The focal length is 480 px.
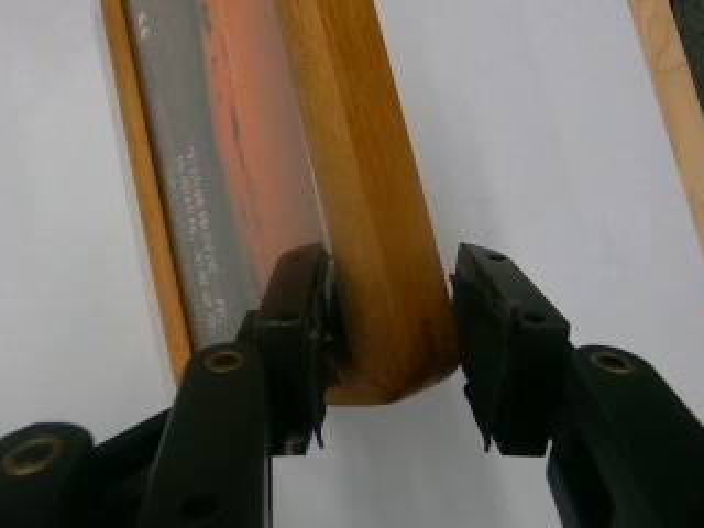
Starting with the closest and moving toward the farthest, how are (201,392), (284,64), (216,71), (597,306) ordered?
(201,392)
(284,64)
(216,71)
(597,306)

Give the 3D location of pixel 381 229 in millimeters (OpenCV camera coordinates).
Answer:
(5, -6, 89)

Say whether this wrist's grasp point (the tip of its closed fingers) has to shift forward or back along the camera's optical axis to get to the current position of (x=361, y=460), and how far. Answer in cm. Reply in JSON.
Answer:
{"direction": "forward", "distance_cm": 9.0}

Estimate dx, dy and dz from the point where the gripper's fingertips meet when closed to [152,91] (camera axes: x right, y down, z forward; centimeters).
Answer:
(-7.9, -6.9, 5.9)

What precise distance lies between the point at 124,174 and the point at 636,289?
257mm

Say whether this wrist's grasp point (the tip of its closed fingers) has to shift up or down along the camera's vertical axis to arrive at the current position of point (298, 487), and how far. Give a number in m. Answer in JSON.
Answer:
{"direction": "down", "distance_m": 0.085}

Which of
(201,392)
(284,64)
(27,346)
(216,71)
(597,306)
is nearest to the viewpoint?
(201,392)

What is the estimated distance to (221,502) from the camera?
0.048 meters

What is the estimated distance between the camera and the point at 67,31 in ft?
0.640

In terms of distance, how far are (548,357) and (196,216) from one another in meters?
0.119

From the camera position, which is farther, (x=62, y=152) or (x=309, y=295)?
(x=62, y=152)

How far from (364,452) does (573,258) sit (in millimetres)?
143

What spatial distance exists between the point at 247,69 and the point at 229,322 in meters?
0.073

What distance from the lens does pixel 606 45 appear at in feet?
0.902

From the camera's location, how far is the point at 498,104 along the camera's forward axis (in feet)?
0.816

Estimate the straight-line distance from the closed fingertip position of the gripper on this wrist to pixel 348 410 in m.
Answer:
0.108

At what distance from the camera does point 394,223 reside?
0.091m

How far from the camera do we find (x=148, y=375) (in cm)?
18.5

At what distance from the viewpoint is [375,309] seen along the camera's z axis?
0.290 ft

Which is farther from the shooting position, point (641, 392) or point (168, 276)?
point (168, 276)

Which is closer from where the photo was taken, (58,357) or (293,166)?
(293,166)

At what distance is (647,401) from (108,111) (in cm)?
20.9

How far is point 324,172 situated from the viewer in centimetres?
9.1

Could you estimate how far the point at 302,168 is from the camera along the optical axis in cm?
9.7

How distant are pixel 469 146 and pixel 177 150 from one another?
14.4 cm

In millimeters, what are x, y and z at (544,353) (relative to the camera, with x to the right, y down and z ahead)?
(29, 14, 73)

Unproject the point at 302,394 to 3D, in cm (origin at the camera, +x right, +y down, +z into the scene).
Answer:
(-0.8, 2.1, 7.6)
